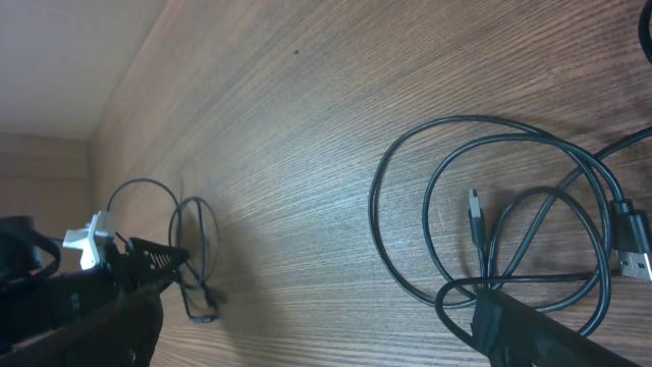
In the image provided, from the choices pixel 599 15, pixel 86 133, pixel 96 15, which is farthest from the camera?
pixel 86 133

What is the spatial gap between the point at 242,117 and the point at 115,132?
51.0 cm

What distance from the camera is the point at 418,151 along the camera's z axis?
0.221 metres

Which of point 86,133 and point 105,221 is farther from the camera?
point 86,133

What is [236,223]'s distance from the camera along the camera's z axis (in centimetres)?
37.4

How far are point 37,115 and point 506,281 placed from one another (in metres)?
0.979

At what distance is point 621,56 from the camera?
0.494ft

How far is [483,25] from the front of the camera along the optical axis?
0.192 m

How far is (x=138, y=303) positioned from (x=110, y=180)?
31.14 inches

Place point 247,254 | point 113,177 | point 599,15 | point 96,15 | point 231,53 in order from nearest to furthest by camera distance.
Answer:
1. point 599,15
2. point 247,254
3. point 231,53
4. point 96,15
5. point 113,177

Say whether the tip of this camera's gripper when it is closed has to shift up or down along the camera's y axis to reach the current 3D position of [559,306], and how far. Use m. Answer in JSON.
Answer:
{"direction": "down", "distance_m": 0.027}

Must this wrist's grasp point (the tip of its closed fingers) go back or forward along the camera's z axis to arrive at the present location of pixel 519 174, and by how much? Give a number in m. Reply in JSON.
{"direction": "forward", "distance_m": 0.084}

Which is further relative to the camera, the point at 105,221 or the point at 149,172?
the point at 149,172

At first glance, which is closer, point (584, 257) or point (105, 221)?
point (584, 257)

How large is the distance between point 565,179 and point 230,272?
33.2 centimetres

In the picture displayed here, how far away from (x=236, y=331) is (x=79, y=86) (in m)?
0.645

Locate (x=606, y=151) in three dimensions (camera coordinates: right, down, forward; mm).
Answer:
(132, -14, 152)

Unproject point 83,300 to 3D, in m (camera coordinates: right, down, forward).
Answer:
(-0.259, 0.127, 0.353)

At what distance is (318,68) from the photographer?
287 millimetres

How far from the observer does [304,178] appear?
29.7 centimetres

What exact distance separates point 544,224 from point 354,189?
0.127 m

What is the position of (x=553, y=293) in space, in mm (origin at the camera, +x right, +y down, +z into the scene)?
(118, 56, 167)

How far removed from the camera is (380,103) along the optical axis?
0.242 meters

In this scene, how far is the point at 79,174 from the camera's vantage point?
895 millimetres

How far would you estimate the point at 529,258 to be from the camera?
0.574ft

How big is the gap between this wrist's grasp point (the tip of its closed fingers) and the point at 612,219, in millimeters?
139

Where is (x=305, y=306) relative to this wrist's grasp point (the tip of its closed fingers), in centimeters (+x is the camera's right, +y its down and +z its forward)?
(-1.6, 7.5, 19.9)
